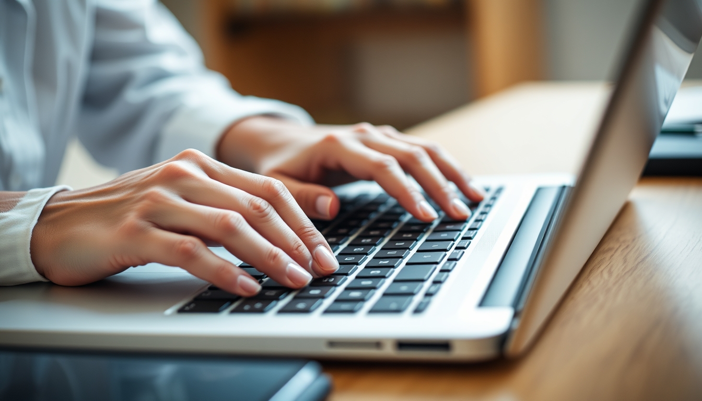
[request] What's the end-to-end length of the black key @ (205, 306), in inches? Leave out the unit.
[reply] 1.1
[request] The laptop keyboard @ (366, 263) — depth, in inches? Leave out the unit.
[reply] 21.2
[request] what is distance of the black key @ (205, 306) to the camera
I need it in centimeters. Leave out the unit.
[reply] 49.6
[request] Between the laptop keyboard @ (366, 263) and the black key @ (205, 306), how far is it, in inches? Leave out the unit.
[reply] 3.9
